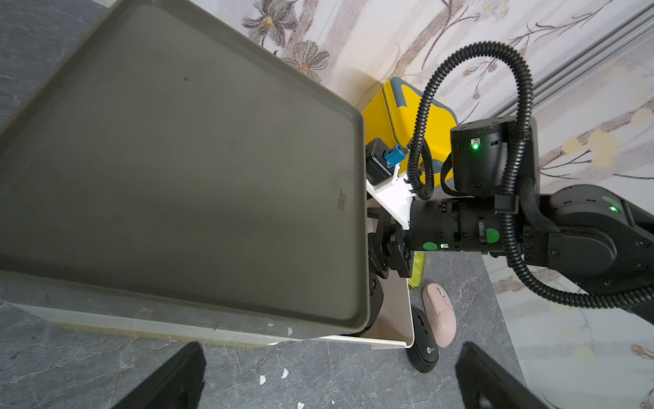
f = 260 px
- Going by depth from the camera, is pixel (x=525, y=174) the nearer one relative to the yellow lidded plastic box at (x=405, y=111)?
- Yes
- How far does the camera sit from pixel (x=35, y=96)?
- 12.1 centimeters
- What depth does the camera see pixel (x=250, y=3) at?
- 46.9 centimeters
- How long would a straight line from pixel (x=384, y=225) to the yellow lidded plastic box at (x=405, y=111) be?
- 27.8 centimeters
